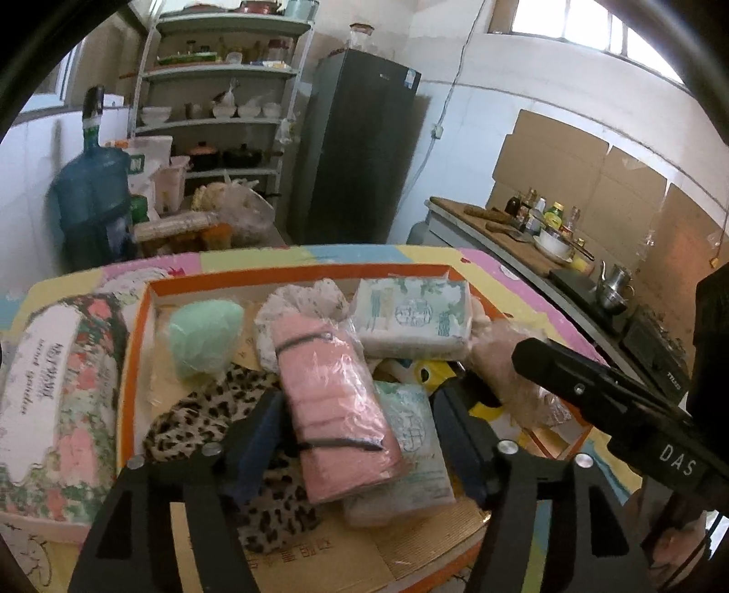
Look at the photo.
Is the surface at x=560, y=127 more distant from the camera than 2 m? Nope
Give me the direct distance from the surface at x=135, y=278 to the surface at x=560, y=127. Approximately 1.641 m
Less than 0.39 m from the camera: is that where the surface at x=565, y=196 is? Nope
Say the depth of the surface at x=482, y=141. Approximately 1.309 m
